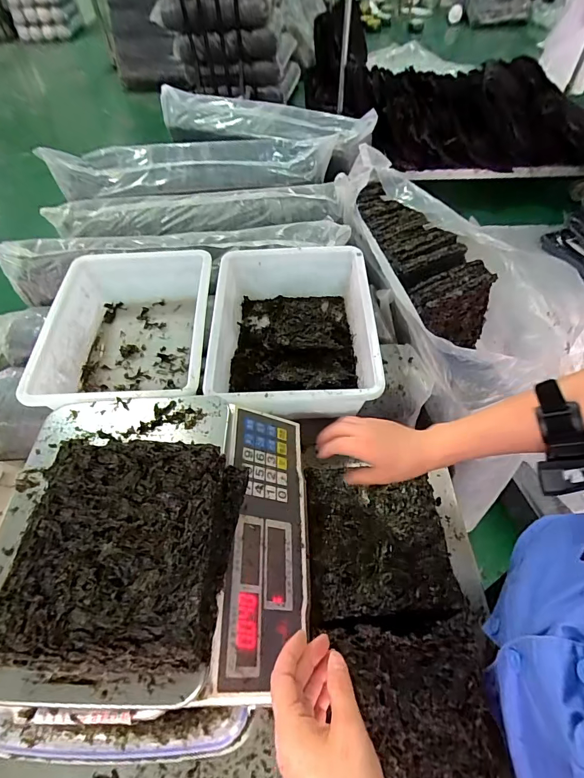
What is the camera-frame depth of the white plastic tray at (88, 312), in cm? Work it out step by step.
Edges: (25, 366), (201, 366)
True span parallel to the image plane ≈ 32.9 cm
Apparent span = 201 − 25 = 176 px
Focal length ≈ 400 px
Depth = focal length × true span ÷ apparent span = 400 × 32.9 ÷ 176 = 74.8 cm
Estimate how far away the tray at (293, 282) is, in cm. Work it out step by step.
Edges: (205, 360), (382, 360)
True span parallel to the image plane ≈ 32.2 cm
Apparent span = 382 − 205 = 177 px
Depth = focal length × true span ÷ apparent span = 400 × 32.2 ÷ 177 = 72.8 cm
